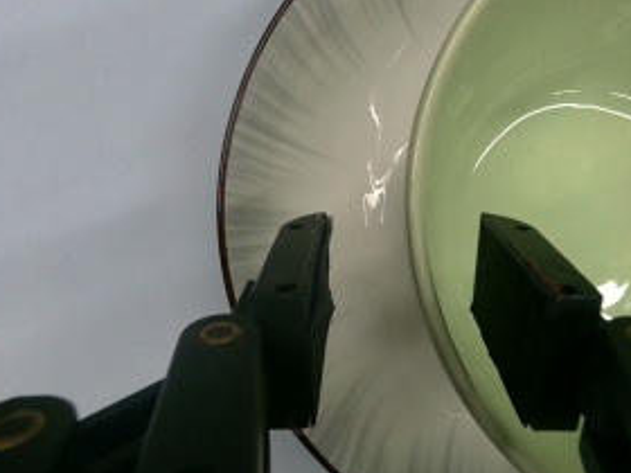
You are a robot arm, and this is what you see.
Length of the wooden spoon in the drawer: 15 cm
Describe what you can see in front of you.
A shiny, pale green bowl sits over a glossy whitish plate with grey streaks and a thin dark rim. They are on a plain, pale surface. The two dark jaws of your gripper reach in from the bottom of the view, one on either side of the bowl's edge.

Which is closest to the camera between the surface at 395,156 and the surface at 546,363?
It looks like the surface at 546,363 is nearer.

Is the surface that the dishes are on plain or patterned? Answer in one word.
Plain

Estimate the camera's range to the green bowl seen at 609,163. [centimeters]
I'd say 18.2 cm.

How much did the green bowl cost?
I can't tell the bowl's price from the photo.

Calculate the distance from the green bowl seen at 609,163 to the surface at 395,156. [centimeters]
Approximately 8.4 cm.

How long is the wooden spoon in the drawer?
The wooden spoon in the drawer is 15 cm long.

